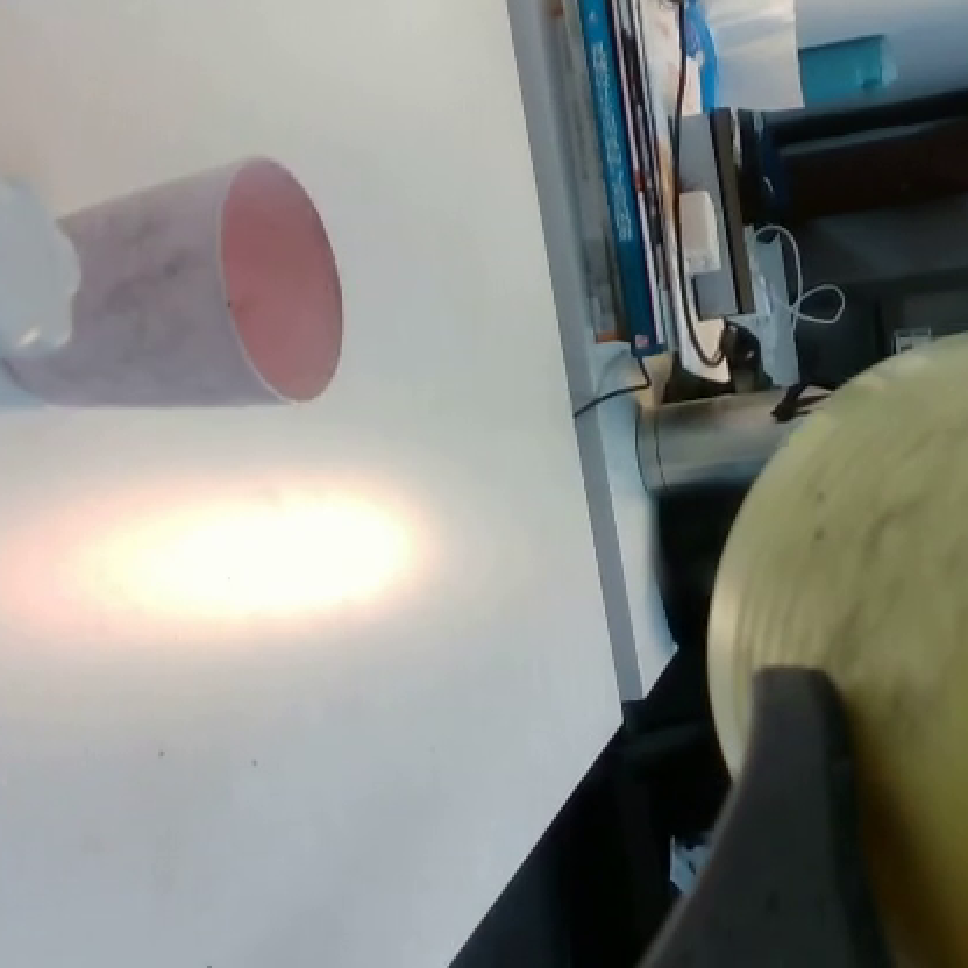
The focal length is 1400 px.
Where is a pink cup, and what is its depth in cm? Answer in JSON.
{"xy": [208, 294], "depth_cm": 42.5}
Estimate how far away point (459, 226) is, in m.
0.92
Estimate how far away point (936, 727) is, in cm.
9.6
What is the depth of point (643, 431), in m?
1.46
